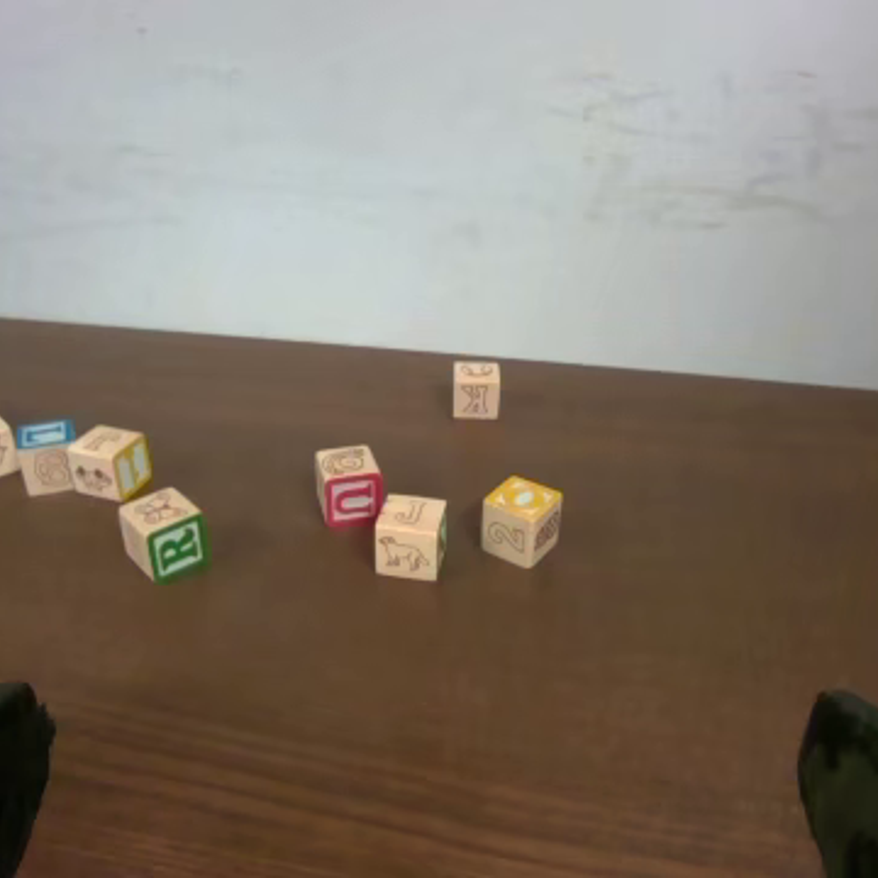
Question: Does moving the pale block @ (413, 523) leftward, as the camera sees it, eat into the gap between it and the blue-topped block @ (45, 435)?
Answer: yes

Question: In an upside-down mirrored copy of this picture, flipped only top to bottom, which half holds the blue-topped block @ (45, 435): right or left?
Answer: left

